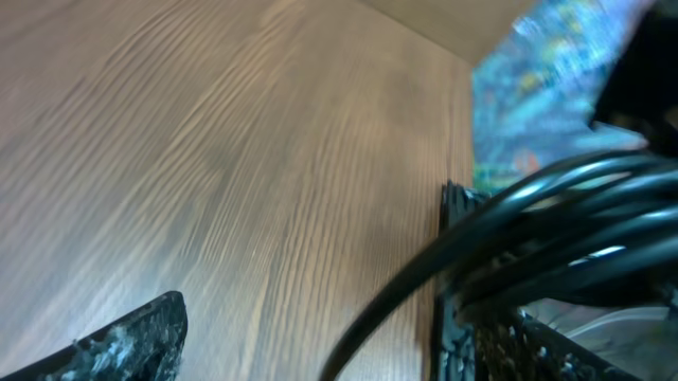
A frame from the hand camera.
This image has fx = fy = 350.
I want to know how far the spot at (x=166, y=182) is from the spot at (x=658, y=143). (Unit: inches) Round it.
16in
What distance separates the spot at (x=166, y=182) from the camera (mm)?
372mm
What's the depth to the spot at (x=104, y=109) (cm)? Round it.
39cm
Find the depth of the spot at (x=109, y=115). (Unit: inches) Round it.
15in
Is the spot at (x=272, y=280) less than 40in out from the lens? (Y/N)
Y
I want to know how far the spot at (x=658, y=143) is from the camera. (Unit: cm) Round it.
14cm
